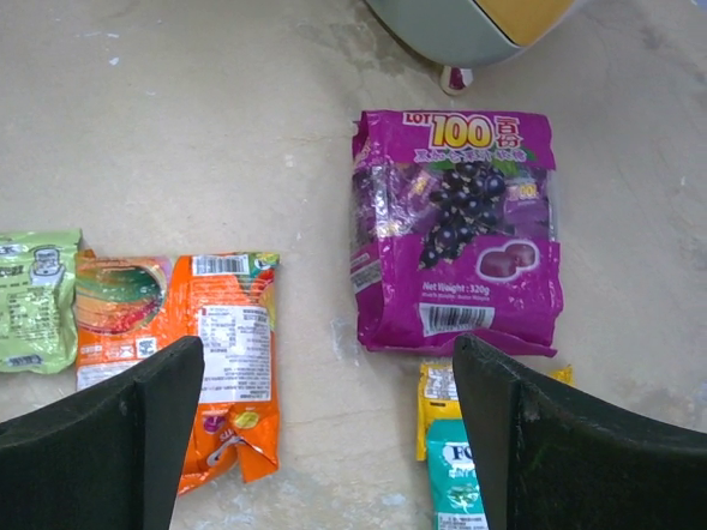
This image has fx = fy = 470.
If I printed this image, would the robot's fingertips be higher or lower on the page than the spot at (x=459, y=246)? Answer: lower
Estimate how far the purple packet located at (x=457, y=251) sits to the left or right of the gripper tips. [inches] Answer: right by 3.2 inches
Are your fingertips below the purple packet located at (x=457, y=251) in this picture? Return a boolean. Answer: true
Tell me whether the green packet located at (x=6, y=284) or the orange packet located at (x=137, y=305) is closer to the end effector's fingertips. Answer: the orange packet
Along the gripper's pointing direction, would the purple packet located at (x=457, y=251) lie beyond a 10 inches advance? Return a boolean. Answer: false
